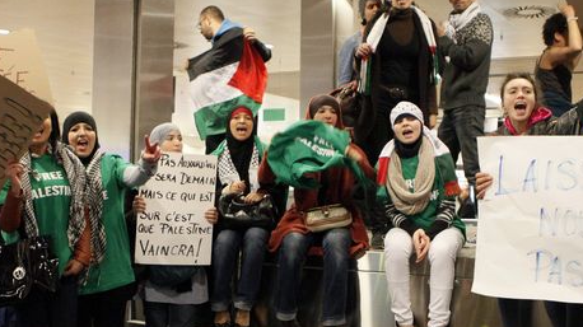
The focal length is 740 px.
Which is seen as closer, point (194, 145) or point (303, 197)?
point (303, 197)

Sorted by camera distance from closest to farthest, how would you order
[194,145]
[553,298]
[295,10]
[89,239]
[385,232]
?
[553,298], [89,239], [385,232], [295,10], [194,145]

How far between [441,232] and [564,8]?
193 centimetres

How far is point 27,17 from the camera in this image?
11712 mm

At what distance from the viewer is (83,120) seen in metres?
4.11

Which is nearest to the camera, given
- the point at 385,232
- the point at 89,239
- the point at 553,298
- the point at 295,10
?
the point at 553,298

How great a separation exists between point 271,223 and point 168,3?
2353 mm

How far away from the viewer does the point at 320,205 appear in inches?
169

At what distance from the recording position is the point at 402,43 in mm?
5031

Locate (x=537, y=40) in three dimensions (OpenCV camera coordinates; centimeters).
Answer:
(437, -219, 1305)

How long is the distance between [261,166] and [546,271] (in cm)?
195

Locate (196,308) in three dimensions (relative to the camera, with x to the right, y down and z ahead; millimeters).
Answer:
(-581, 892, 4587)

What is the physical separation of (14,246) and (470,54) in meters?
3.25

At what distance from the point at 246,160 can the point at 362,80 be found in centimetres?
108

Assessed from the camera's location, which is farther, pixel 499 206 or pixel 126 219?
pixel 126 219

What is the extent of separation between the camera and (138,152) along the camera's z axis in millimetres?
5566

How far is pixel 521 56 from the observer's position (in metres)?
14.7

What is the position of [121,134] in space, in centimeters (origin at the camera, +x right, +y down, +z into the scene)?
(-126, -22, 558)

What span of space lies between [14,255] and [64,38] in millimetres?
10467

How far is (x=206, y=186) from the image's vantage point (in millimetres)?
4414

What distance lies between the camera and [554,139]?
302 centimetres

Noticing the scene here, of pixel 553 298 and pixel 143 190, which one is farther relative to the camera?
pixel 143 190

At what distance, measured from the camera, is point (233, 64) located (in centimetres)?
552
